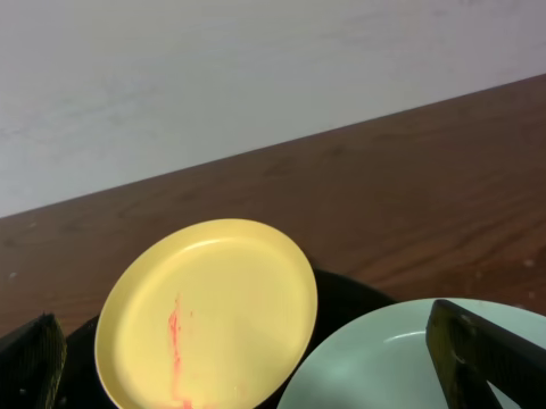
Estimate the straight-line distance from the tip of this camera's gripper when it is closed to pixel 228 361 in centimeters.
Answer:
19.5

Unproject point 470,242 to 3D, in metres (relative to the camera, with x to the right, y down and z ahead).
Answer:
(0.171, 0.033, 0.340)

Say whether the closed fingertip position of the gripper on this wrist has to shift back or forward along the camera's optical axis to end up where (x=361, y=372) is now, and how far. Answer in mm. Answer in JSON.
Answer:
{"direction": "forward", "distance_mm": 148}

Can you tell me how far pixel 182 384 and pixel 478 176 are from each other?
367mm

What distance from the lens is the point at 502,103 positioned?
1.840 feet

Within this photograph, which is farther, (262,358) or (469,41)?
(469,41)

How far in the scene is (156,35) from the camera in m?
0.493

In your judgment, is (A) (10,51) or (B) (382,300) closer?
(B) (382,300)

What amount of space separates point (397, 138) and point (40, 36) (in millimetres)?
522

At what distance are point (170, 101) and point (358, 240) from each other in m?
0.347

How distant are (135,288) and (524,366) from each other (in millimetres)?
301

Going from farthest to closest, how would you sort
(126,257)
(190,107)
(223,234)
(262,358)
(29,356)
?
(190,107)
(126,257)
(223,234)
(262,358)
(29,356)

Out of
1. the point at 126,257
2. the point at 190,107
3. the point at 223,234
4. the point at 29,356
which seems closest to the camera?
the point at 29,356

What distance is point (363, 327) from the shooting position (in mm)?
248

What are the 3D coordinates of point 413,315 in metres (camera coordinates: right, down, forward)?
(0.090, 0.071, 0.248)

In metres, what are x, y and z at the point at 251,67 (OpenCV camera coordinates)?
(-0.031, -0.196, 0.526)

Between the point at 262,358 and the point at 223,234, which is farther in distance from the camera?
the point at 223,234

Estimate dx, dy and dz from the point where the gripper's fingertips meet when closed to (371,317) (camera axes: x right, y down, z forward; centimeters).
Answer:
(7.4, 3.9, 15.4)

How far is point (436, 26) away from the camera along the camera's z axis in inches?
22.58

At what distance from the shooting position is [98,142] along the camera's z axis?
56.2 cm

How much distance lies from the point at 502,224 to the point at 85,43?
21.40 inches

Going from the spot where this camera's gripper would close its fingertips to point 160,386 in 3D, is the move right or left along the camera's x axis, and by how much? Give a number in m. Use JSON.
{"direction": "left", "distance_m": 0.072}

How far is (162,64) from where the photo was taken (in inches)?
20.16

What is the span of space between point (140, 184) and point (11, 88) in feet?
0.778

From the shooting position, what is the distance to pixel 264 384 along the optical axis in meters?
0.250

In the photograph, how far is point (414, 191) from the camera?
42.4cm

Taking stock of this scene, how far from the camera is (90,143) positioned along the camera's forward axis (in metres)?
0.561
